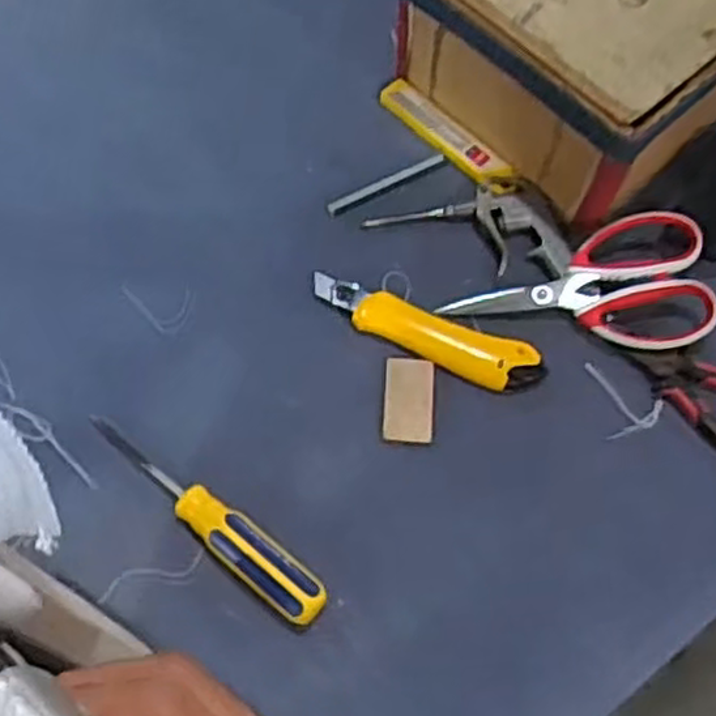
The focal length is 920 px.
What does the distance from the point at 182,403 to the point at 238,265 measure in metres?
0.116

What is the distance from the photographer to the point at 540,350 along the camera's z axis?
2.182ft

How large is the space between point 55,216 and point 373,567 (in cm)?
36.2

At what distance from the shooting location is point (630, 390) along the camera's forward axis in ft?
2.177

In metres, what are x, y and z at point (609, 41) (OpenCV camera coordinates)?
(0.171, -0.216, 0.630)

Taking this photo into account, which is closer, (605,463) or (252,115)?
(605,463)

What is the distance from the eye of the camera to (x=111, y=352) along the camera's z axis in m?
0.663

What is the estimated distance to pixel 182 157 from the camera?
73.7cm

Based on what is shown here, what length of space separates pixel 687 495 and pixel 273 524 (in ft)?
0.959

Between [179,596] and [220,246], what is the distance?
261 mm

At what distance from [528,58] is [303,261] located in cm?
21.4

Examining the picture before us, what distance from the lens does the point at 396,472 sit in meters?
0.651

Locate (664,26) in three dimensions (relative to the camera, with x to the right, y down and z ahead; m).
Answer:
(0.211, -0.228, 0.638)

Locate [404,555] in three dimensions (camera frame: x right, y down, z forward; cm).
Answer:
(3.3, 14.1, 65.5)

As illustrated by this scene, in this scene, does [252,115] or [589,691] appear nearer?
[589,691]

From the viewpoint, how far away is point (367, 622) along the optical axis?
0.644 m

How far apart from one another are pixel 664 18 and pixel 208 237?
361 mm

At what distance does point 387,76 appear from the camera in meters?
0.762

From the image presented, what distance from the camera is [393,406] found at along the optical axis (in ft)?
2.120

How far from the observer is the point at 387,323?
66.4 centimetres

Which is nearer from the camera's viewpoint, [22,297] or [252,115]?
[22,297]
